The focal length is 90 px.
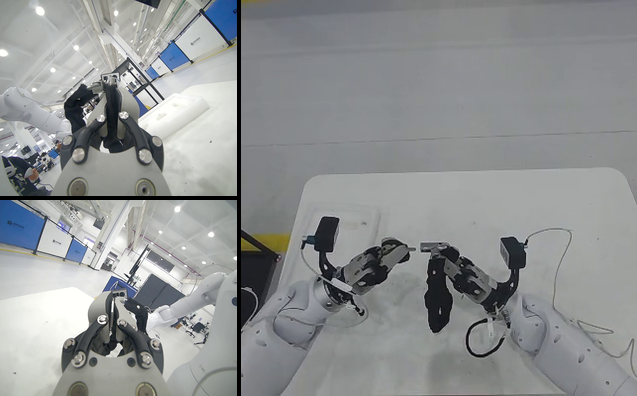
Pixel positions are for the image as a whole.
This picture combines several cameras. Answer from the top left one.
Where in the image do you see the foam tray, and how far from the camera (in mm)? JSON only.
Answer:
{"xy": [174, 111], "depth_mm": 348}

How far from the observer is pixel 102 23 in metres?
4.203

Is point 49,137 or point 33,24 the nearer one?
point 33,24

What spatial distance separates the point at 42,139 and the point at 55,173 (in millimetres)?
3671

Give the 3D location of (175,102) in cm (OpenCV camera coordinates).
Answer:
(28.3, 3.4, 39.7)

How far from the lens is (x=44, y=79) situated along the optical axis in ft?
15.736

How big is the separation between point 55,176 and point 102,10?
21.550 feet

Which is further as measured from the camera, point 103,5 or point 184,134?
point 103,5

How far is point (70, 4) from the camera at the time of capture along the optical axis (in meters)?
3.006

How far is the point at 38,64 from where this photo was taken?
400.6 cm

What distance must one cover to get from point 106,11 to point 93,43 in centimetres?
171.9

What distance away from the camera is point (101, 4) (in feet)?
11.710

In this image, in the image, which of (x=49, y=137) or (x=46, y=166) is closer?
(x=46, y=166)

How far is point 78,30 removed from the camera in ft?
13.539

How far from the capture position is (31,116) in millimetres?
384

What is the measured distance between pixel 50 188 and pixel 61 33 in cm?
538.3

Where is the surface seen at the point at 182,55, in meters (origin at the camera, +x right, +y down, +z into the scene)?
(2.357, -1.397, 2.948)

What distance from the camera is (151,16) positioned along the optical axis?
16.109 ft
